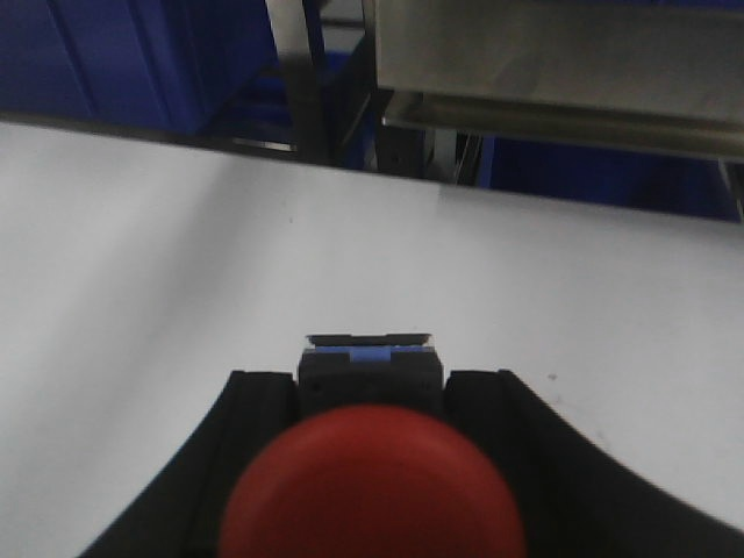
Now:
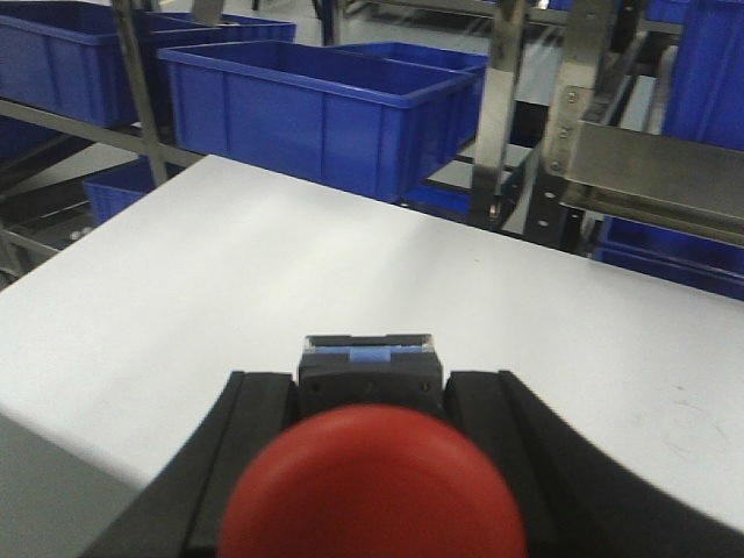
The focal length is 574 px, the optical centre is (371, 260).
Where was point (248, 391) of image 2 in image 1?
on the gripper
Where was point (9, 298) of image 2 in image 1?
out of view
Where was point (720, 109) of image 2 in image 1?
out of view
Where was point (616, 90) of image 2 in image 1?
out of view
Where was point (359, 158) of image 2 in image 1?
[131, 74]
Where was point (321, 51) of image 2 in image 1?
out of view
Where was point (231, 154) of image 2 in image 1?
out of view
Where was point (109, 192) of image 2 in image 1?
out of view
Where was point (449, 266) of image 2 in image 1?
[253, 231]
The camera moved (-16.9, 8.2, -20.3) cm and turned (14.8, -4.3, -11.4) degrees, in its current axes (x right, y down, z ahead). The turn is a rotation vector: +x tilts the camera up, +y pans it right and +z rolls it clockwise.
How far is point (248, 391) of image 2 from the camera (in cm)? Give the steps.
Same point in image 1: it moves with the camera, so can't triangulate
Depth by eye ≈ 10.6 cm
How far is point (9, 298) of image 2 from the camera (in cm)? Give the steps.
Same point in image 1: out of view, so can't triangulate
Depth by eye ≈ 66.0 cm
